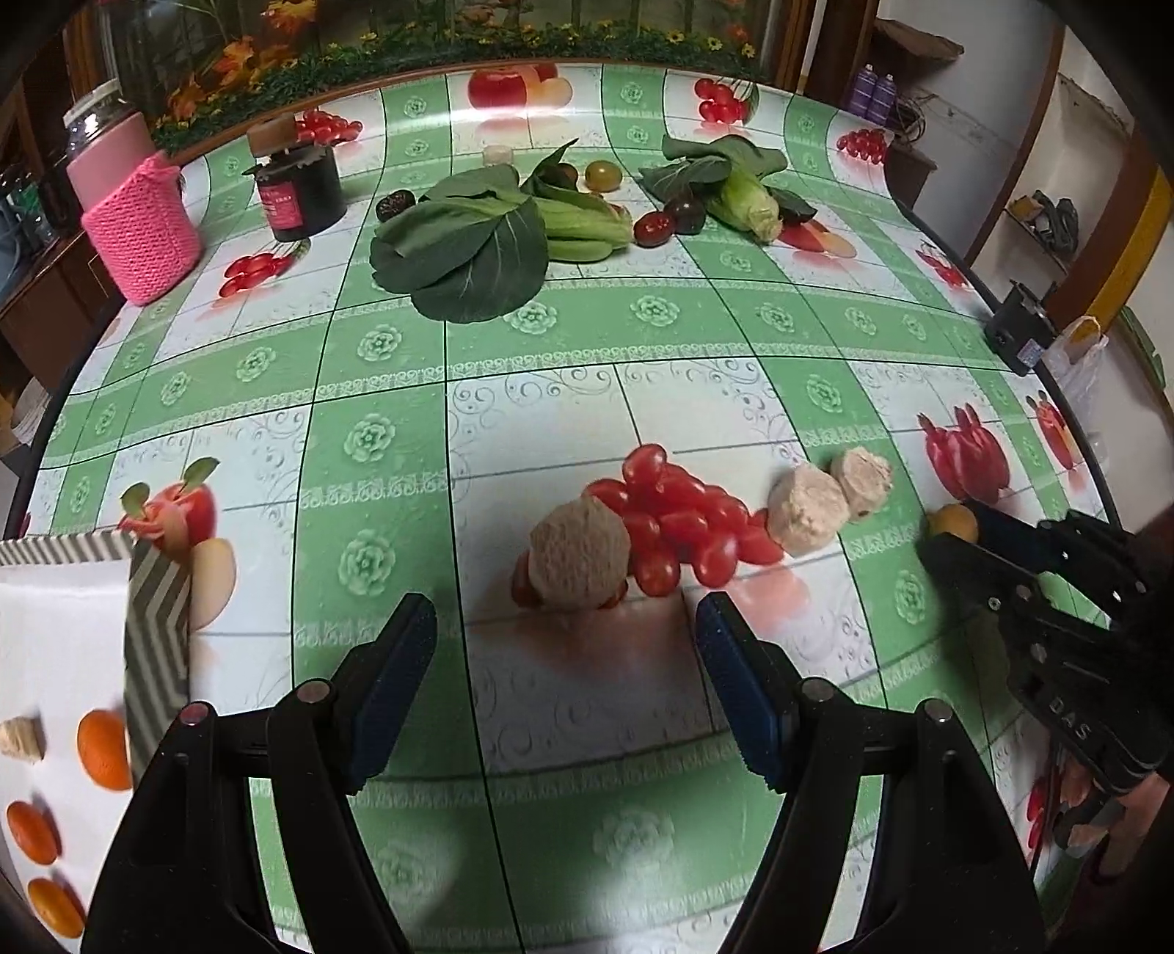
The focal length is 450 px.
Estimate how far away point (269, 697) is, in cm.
11.0
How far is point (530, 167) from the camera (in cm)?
28.6
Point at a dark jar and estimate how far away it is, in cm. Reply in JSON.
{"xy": [301, 191], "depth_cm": 20.7}
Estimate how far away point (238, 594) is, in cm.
12.5
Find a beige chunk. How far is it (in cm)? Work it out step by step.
Position in the image: (579, 551)
Edge pixels: (577, 610), (581, 498)
Size in pixels = sqrt((581 - 577)^2 + (610 - 498)^2) = 112 px
Real size: about 3.1 cm
Depth = focal length * real size / size in pixels = 450 * 3.1 / 112 = 12.5 cm
